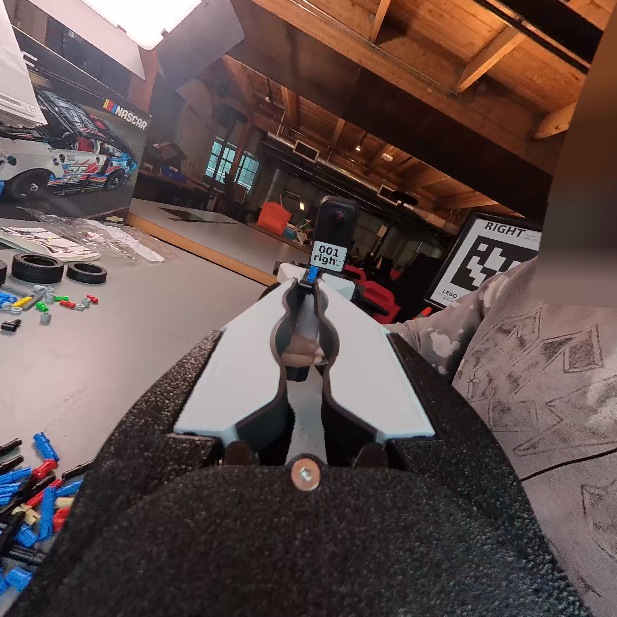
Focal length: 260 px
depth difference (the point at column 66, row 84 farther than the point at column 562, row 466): 23 cm
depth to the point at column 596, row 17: 212 cm
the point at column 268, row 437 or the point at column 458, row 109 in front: the point at column 268, row 437
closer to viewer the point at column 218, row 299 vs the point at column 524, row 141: the point at column 218, row 299
